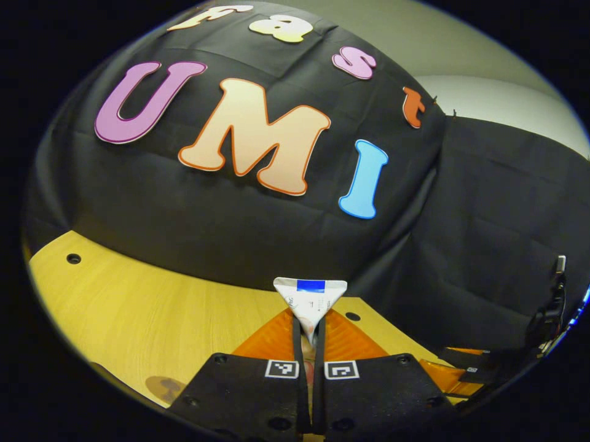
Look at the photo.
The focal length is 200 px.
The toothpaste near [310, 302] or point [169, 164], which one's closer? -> The toothpaste near [310, 302], I think.
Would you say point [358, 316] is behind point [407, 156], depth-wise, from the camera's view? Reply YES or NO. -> NO.
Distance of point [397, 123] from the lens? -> Maybe 24.1 in.
